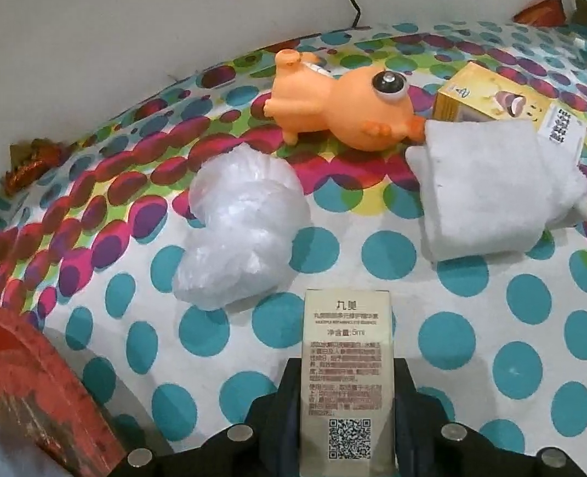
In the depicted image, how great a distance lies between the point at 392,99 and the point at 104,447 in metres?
0.181

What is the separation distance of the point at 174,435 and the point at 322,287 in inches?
3.60

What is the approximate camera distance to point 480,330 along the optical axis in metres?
0.120

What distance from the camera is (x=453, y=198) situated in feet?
0.369

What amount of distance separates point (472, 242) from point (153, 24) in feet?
0.885

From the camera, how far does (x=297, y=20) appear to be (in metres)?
0.250

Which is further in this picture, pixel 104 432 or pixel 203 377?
pixel 203 377

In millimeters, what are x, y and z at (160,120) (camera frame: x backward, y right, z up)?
(-233, -103, 91)

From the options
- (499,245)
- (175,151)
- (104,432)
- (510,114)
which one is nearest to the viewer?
(104,432)

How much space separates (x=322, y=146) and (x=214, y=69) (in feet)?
0.459

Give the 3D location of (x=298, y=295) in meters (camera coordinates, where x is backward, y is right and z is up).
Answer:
(-0.143, 0.002, -0.024)

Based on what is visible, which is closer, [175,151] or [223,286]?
[223,286]

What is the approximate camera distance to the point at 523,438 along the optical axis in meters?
0.093

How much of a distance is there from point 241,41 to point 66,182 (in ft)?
0.593

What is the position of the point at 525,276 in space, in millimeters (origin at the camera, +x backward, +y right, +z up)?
(-128, 106, -15)

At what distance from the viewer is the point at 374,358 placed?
0.095 m

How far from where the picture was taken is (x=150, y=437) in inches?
4.70

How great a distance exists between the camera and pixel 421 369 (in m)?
0.117

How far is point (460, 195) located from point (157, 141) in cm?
19.8

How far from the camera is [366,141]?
0.514ft

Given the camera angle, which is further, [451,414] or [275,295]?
[275,295]

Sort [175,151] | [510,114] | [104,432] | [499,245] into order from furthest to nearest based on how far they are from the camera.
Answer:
[175,151], [510,114], [499,245], [104,432]

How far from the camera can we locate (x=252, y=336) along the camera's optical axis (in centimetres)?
13.6
